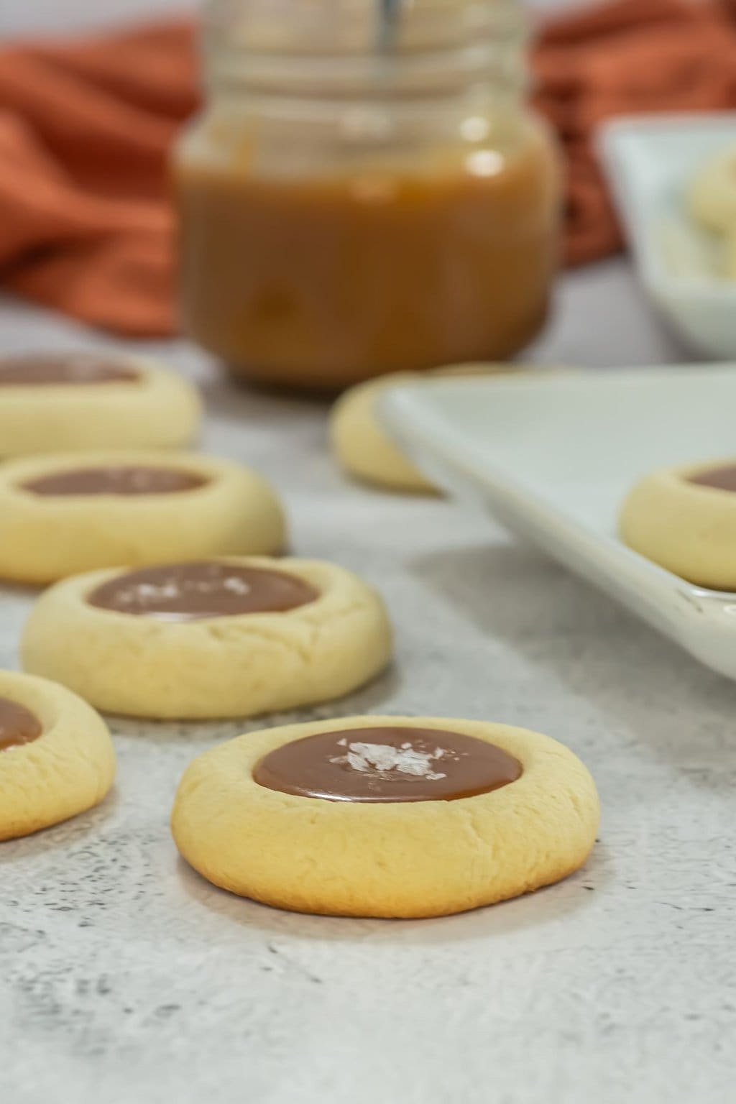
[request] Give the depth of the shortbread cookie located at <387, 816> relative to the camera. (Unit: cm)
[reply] 28.1 centimetres from the camera.
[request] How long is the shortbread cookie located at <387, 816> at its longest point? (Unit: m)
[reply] It's 0.050 metres long.
